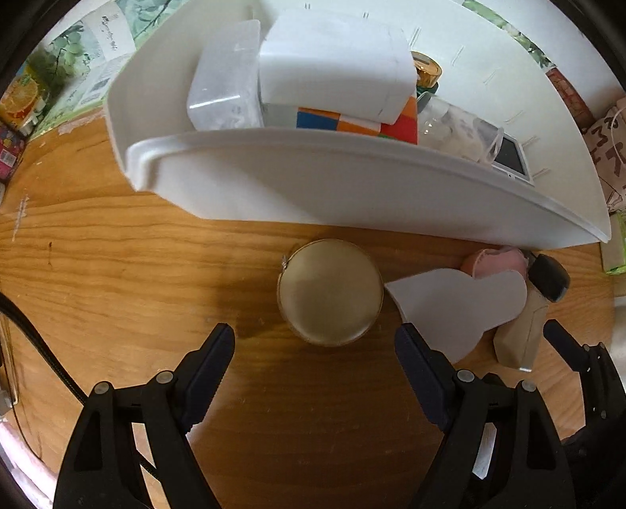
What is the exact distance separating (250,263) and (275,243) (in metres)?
0.018

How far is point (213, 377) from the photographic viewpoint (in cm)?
8.4

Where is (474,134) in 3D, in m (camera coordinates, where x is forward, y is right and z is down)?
(0.137, 0.120, -0.090)

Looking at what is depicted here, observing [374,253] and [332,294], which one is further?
[374,253]

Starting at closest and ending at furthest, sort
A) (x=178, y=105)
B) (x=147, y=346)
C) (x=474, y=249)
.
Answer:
(x=178, y=105)
(x=147, y=346)
(x=474, y=249)

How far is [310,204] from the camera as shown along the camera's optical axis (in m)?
0.101

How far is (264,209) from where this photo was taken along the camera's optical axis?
0.111 meters

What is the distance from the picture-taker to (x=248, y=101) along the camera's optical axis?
3.34 inches

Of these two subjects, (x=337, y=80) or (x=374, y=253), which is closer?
(x=337, y=80)

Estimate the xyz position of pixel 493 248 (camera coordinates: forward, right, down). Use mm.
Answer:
(144, 133, -6)

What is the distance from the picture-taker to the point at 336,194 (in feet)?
0.290

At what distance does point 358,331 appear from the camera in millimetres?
115

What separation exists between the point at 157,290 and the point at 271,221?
0.265 ft

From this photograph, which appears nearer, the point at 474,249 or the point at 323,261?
the point at 323,261

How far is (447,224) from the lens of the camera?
11.4 cm

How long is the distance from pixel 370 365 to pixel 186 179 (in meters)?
0.129

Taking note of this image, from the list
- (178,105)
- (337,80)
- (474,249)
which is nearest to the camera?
(337,80)

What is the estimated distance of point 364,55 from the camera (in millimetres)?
61

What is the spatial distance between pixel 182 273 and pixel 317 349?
8.8cm

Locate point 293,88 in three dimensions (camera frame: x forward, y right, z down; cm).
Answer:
(7.4, -0.7, -6.1)

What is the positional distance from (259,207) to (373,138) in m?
0.068

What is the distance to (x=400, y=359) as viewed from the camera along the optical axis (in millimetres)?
104

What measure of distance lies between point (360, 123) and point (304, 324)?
0.308 ft
